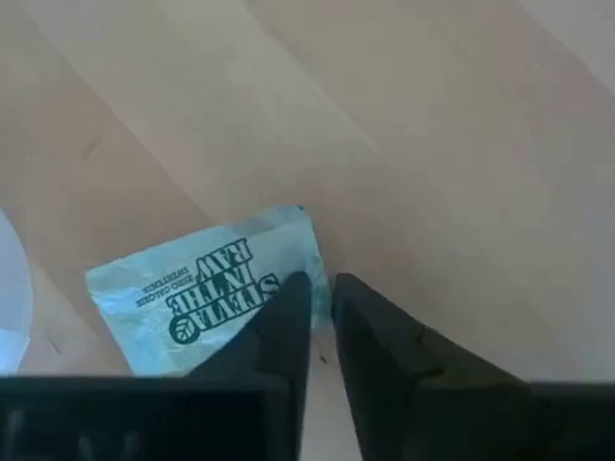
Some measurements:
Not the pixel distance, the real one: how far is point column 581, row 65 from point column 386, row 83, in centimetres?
The distance is about 4.0 cm.
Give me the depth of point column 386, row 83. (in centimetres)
Point column 386, row 83 sits about 9.2 cm away.
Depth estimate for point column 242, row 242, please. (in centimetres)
About 9.5 cm.
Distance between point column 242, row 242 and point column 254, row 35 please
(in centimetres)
approx 4.7 cm
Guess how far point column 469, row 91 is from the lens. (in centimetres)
I'd say 9.3 cm.
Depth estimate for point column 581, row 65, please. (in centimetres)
Around 8.9 cm.
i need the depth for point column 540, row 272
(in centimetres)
Roughly 9.2 cm.
